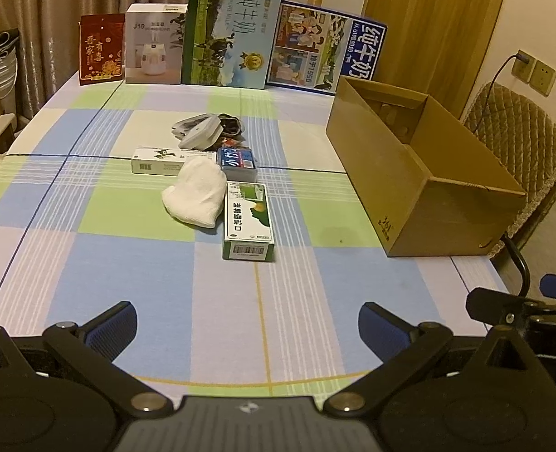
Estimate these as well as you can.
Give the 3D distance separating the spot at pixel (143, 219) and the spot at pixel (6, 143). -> 50.6 inches.
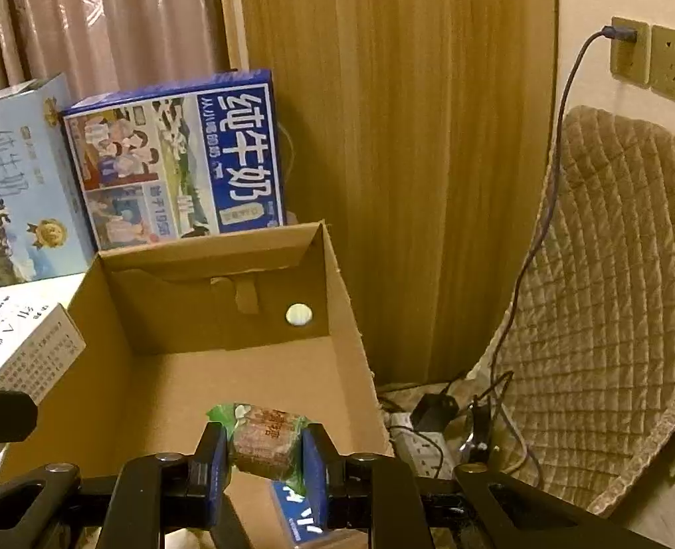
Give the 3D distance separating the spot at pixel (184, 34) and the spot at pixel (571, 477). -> 57.5 inches.
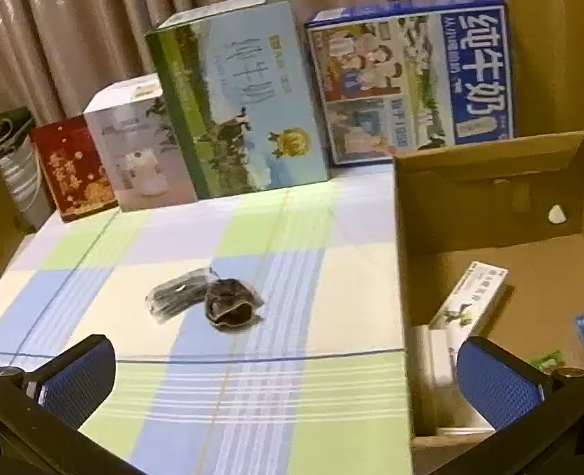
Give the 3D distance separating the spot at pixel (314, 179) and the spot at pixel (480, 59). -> 11.7 inches.
